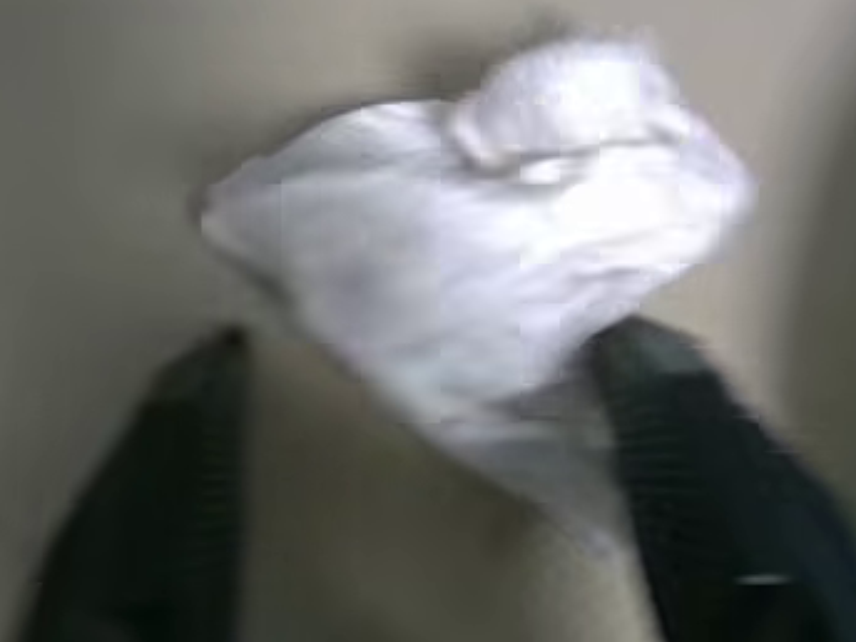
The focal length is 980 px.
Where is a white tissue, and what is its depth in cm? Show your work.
Position in the image: (451, 242)
Opposite edges: (384, 395), (668, 78)
Apparent size = √((668 - 384)² + (395 - 78)²) = 426 px
Real size ≈ 5.0 cm
Depth = focal length × real size / apparent size = 980 × 5.0 / 426 = 11.5 cm
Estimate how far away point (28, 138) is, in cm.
13.5
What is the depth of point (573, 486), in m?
0.115
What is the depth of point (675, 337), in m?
0.109
